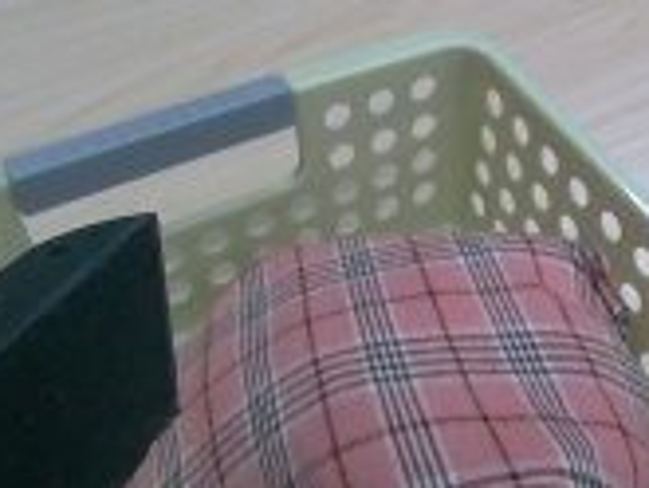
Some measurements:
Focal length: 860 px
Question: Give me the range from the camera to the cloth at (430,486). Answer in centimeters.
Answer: 17.0 centimetres.

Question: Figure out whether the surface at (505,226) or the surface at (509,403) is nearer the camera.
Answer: The surface at (509,403).

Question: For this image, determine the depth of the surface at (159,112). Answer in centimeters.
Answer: 25.4 centimetres.

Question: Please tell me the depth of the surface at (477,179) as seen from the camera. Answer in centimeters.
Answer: 29.5 centimetres.

